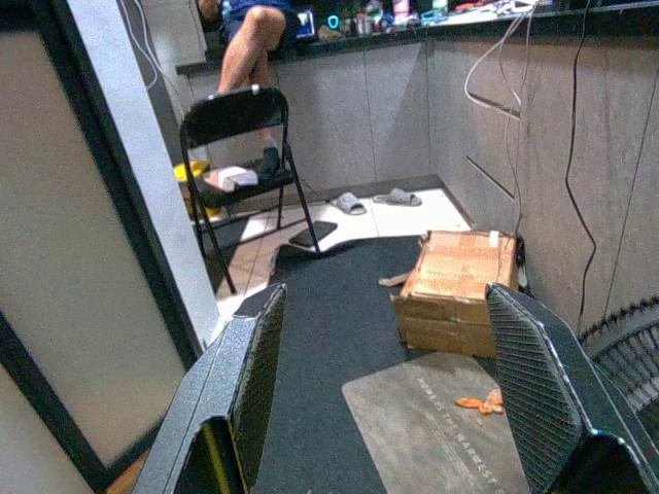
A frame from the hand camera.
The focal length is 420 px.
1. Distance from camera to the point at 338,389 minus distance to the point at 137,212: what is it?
around 0.204 m
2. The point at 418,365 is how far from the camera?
around 1.166 m
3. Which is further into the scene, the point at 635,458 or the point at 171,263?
the point at 171,263
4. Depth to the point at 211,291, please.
around 1.275 m
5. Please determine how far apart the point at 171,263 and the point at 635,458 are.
around 1.076 m
